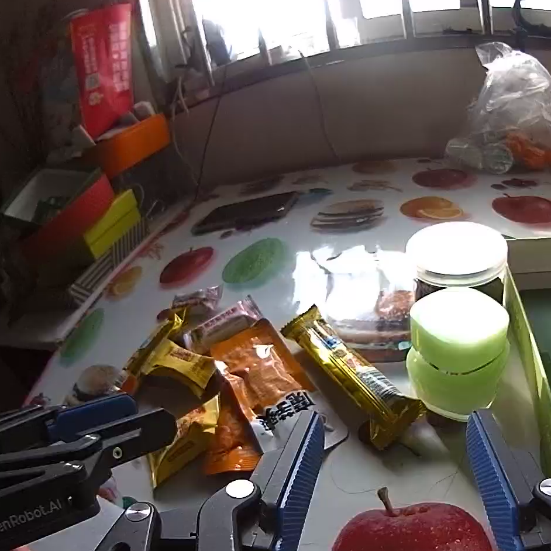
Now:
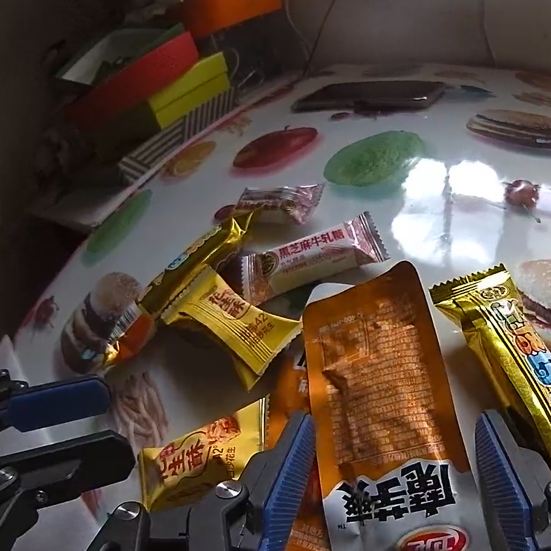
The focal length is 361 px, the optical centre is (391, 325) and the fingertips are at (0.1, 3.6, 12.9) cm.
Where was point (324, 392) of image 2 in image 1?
[234, 380]
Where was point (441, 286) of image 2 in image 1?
[287, 325]
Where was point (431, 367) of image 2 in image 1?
[282, 358]
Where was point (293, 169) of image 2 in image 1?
[202, 278]
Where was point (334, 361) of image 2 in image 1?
[235, 367]
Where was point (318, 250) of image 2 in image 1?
[225, 320]
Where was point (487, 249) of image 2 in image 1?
[320, 299]
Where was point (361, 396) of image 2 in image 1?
[254, 378]
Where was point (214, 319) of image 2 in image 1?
[175, 364]
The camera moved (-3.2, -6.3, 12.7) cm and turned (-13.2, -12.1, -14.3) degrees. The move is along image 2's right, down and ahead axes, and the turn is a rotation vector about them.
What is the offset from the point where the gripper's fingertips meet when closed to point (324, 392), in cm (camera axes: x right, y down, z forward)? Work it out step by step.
Same point in image 1: (234, 380)
Lens distortion: noticeable, but triangulation still works here
Corrected for the turn = (234, 380) rotated by (13.2, 12.1, 14.3) degrees = (319, 267)
Disparity in y = 267 − 392 = -125 px
Pixels from centre = 267 − 325 = -58 px
Depth = (focal length × move down − pixels from centre × move ahead) / disparity = (361 × (-6.3) − (-58) × 12.7) / (-125) = (-2274.3 − (-736.6)) / (-125) = -1537.7 / (-125) = 12.3 cm
Right of the camera = (x − centre x) × depth / focal length = (324 − 391) × 12.3 / 361 = -2.3 cm
Down from the camera = (y − centre y) × depth / focal length = (392 − 325) × 12.3 / 361 = 2.3 cm
Offset = (right, down, depth) − fingertips = (-2.3, 2.3, 12.3) − (0.1, 3.6, 12.9) = (-2.4, -1.3, -0.6) cm
Between the fingers? maybe
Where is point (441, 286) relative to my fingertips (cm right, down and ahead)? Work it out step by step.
Same point in image 1: (287, 325)
Lens distortion: small
Corrected for the turn = (287, 325) rotated by (13.2, 12.1, 14.3) degrees = (377, 226)
Disparity in x = 377 − 441 = -64 px
Pixels from centre = 377 − 391 = -14 px
Depth = (focal length × move right − pixels from centre × move ahead) / disparity = (361 × (-3.2) − (-14) × 12.7) / (-64) = (-1155.2 − (-177.8)) / (-64) = -977.4 / (-64) = 15.3 cm
Right of the camera = (x − centre x) × depth / focal length = (441 − 391) × 15.3 / 361 = 2.1 cm
Down from the camera = (y − centre y) × depth / focal length = (286 − 325) × 15.3 / 361 = -1.7 cm
Offset = (right, down, depth) − fingertips = (2.1, -1.7, 15.3) − (0.1, 3.6, 12.9) = (2.0, -5.3, 2.4) cm
Between the fingers? no
